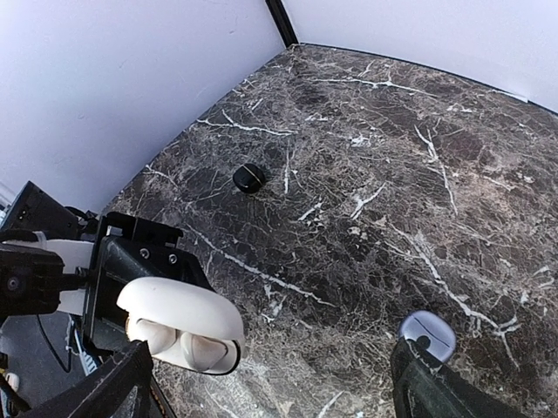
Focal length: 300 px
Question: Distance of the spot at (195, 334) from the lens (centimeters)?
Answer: 10.3

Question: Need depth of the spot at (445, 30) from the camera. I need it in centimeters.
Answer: 41.6

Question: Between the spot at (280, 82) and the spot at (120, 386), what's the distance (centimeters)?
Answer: 66.0

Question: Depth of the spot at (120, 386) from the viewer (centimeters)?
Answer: 7.1

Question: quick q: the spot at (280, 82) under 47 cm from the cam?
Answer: no

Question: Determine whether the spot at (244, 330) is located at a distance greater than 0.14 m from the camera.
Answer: yes

